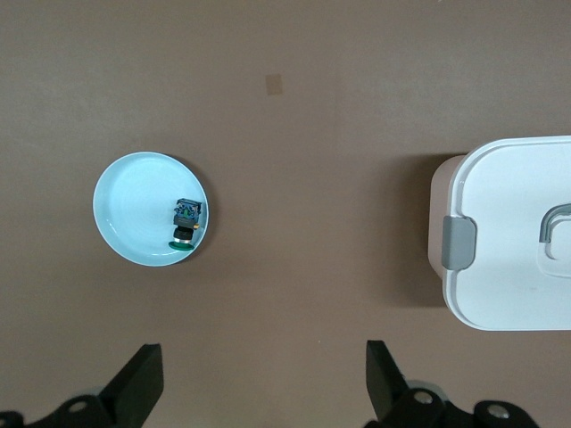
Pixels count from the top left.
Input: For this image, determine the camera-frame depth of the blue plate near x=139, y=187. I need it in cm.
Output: About 56.1 cm from the camera.
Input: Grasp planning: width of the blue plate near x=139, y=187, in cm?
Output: Something like 18.6 cm.
